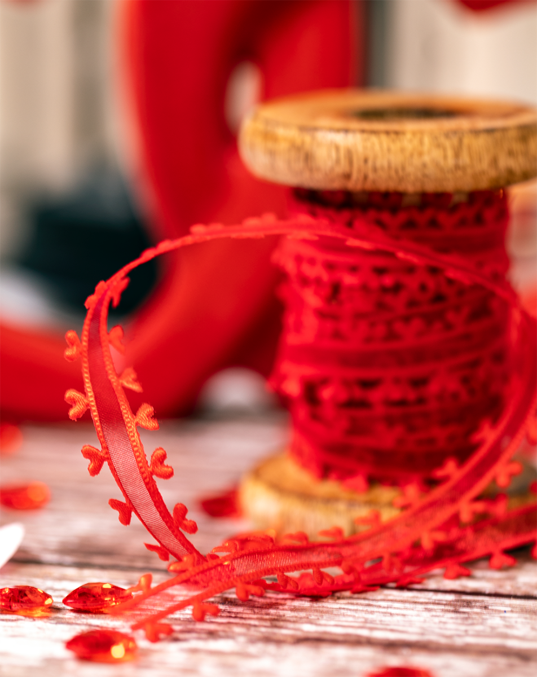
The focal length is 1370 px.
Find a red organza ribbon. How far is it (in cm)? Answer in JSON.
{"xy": [370, 549], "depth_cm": 21.5}
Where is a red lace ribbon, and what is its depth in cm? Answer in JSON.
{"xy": [392, 337], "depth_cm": 21.9}
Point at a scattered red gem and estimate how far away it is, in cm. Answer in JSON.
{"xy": [103, 646], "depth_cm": 19.3}
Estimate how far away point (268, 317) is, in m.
0.282
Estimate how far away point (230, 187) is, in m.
0.278
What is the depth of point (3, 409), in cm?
28.2
